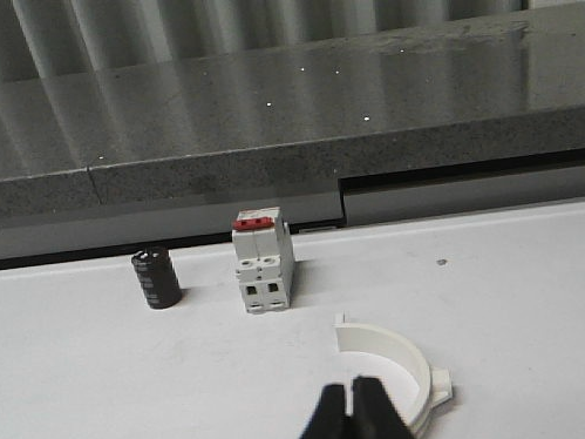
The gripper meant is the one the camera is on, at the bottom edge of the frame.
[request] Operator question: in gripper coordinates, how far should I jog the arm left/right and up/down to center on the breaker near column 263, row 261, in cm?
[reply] Left by 7.2cm, down by 8.4cm
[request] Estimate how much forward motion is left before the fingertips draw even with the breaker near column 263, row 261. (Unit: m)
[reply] About 0.331m
